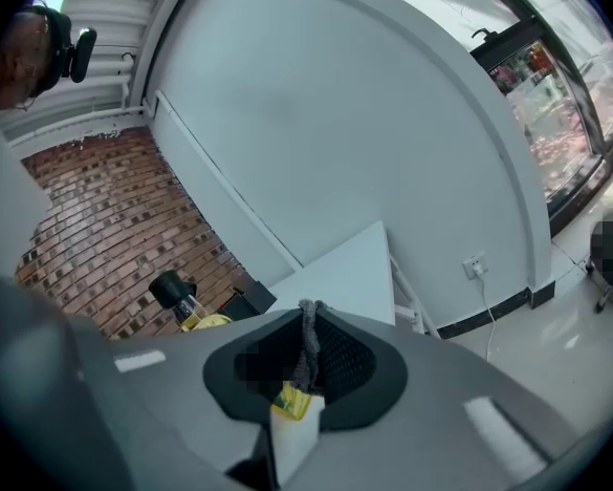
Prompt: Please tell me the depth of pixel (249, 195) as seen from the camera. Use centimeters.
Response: 66.8 centimetres.

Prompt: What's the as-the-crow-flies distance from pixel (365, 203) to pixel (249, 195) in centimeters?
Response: 49.2 centimetres.

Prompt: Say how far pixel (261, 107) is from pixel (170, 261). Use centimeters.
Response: 84.4 centimetres.

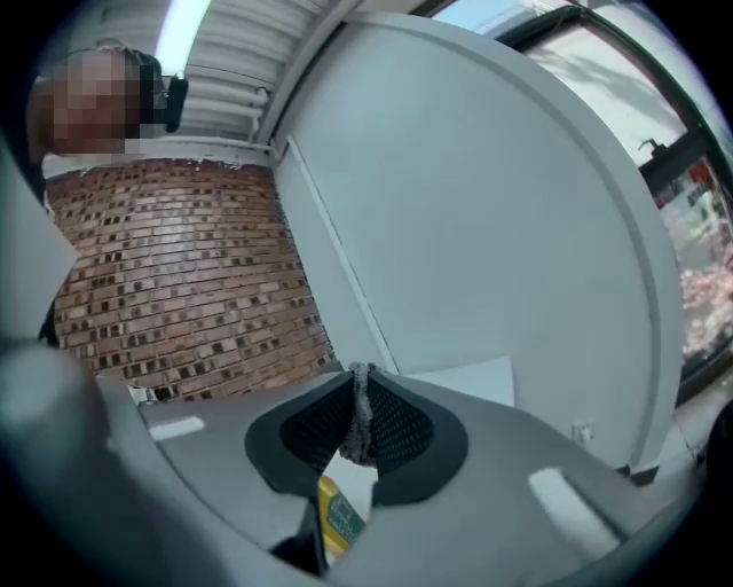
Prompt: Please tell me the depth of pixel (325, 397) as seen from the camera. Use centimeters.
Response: 7.3 centimetres.

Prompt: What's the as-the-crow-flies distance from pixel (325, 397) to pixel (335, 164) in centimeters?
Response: 90.8 centimetres.

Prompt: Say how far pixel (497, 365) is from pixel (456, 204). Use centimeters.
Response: 44.8 centimetres.

